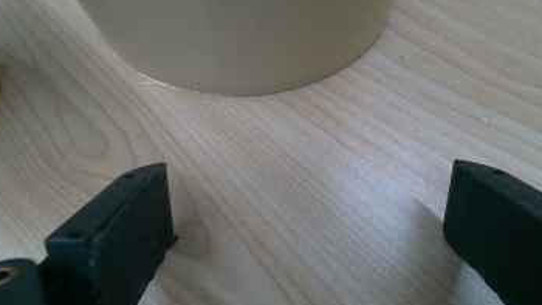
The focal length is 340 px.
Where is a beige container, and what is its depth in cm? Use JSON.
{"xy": [239, 22], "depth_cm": 9.5}
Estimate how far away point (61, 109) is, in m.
0.122
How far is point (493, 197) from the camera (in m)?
0.071
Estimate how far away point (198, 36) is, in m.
0.100
